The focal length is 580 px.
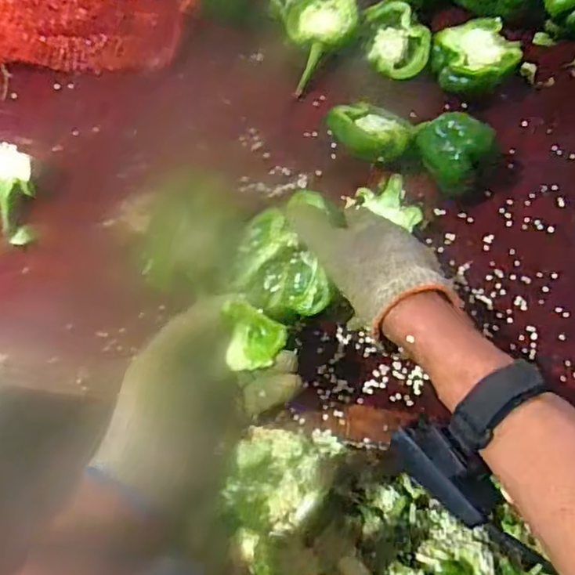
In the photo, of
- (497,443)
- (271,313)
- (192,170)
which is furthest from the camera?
(192,170)

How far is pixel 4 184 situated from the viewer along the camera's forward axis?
0.477 metres

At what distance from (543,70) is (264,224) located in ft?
1.083

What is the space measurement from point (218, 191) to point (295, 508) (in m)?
0.308

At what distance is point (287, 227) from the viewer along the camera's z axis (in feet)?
1.506

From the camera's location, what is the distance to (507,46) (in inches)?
20.89

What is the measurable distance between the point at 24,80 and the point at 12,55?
0.023 m

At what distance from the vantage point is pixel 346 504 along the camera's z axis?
1.836 feet

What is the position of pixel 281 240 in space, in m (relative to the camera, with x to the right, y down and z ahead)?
(-0.005, -0.038, 0.463)

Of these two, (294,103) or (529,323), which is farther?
(294,103)

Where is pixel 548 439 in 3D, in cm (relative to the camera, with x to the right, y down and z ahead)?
(13.3, 7.7, 29.7)

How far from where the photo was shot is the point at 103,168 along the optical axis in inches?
20.53

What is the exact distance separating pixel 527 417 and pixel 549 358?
174 millimetres

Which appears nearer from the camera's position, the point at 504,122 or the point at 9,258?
the point at 9,258

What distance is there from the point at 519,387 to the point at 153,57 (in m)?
0.439

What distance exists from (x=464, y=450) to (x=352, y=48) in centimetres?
39.3

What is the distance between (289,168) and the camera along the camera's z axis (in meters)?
0.525

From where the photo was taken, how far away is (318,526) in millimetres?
539

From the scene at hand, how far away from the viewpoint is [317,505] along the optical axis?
1.830 ft

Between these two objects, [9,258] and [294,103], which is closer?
[9,258]

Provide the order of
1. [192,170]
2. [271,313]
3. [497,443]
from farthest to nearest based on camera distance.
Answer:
[192,170] → [271,313] → [497,443]

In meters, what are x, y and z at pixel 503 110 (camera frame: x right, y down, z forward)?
(0.206, -0.169, 0.555)

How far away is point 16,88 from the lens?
1.786ft
